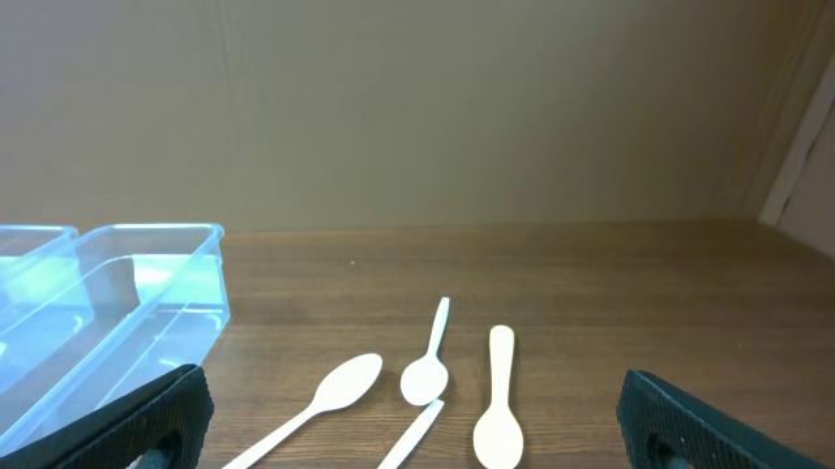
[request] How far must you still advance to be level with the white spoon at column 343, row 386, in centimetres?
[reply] Approximately 19 centimetres.
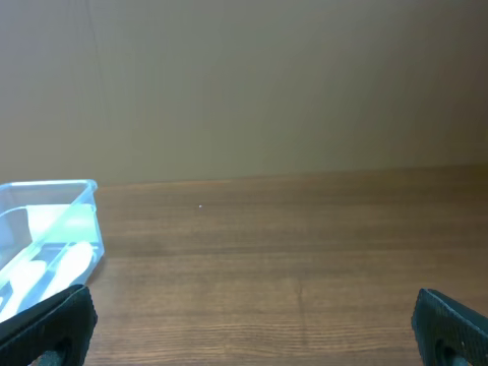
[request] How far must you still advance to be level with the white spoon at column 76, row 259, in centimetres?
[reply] Approximately 25 centimetres.
